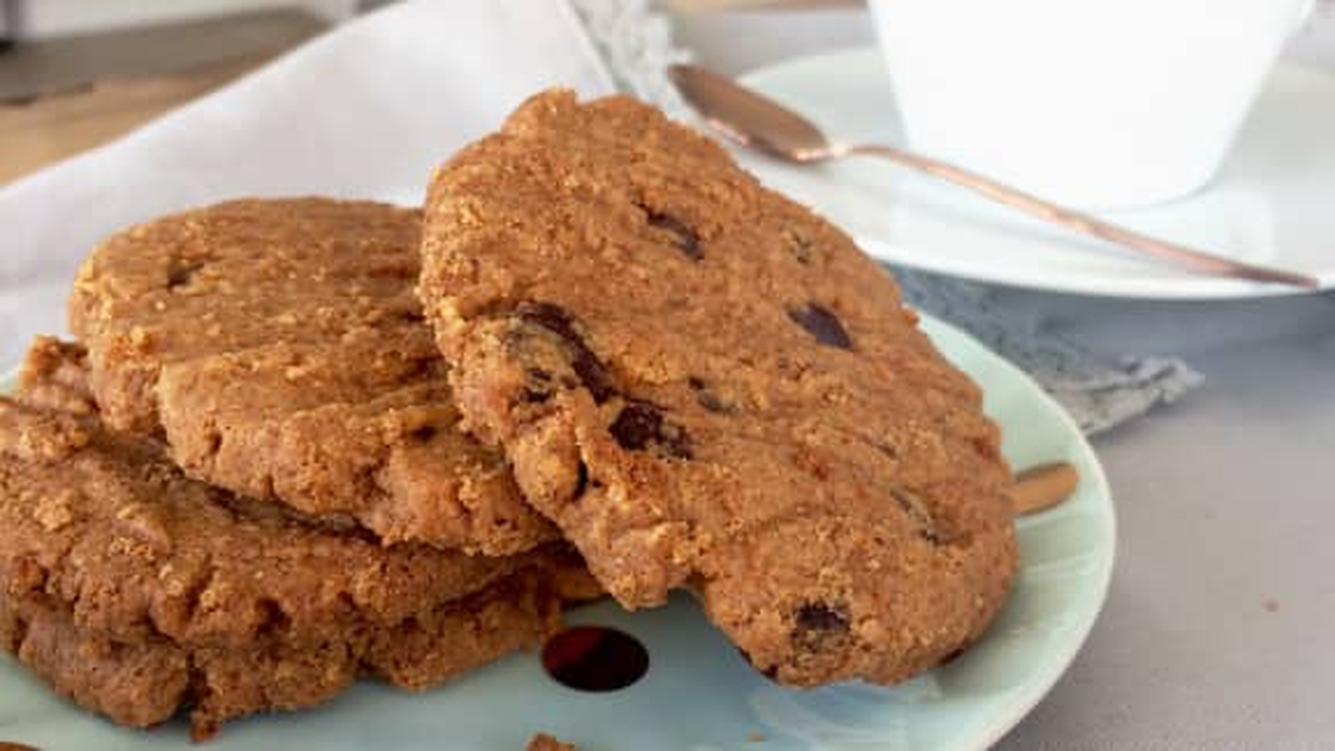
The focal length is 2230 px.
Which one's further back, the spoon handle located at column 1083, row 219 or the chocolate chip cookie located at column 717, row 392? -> spoon handle
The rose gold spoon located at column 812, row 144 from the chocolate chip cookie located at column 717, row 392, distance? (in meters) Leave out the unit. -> 0.14
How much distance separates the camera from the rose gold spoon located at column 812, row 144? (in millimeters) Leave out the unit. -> 402
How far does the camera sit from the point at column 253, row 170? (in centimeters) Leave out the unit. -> 41
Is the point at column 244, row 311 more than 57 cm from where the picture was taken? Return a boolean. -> False
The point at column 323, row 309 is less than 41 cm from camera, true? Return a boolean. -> True
